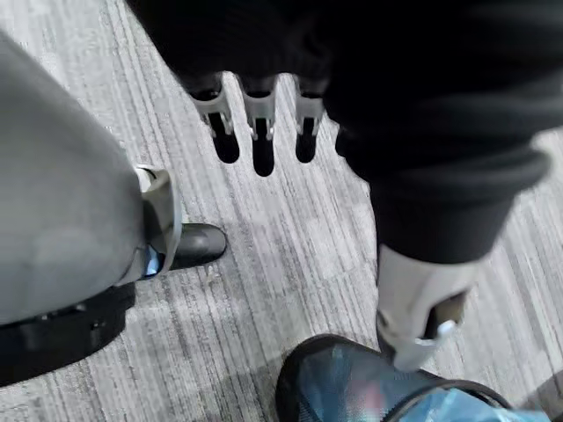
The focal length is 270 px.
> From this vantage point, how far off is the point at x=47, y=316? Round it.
It's 9cm away.
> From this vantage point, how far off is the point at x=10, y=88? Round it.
It's 6cm away.
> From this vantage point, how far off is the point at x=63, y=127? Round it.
It's 8cm away.
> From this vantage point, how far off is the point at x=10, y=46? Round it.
It's 7cm away.
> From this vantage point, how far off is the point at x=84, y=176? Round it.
It's 8cm away.
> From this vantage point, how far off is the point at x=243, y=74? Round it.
It's 7cm away.
